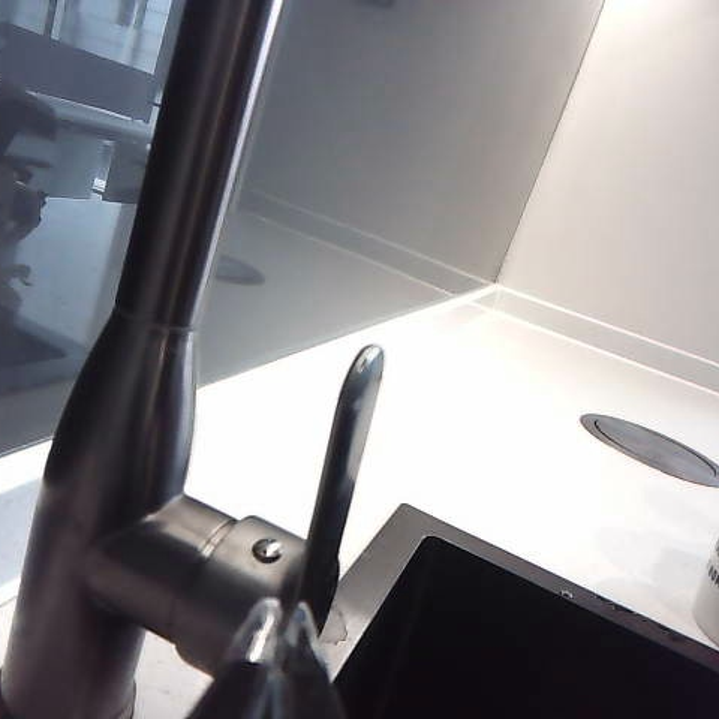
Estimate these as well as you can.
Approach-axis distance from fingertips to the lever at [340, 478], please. 0.058 m
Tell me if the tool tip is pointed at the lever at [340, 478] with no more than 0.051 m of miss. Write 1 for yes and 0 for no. 1
